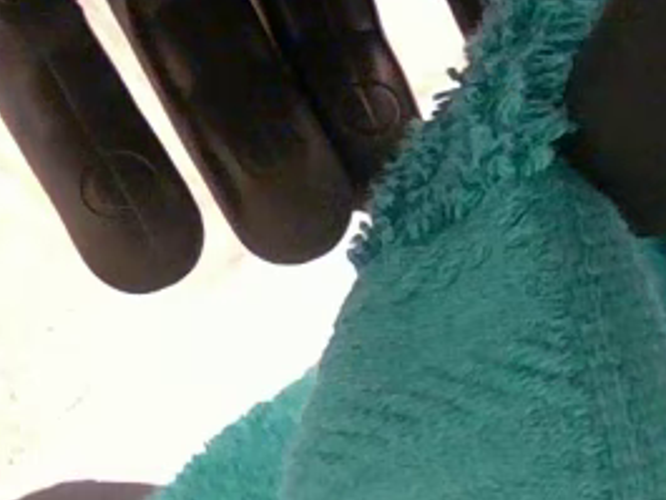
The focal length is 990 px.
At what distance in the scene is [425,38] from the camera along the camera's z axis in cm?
71.7

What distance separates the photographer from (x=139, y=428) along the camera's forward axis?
0.538 metres

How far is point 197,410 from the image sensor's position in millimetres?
506

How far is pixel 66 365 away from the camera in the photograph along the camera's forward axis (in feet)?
2.083
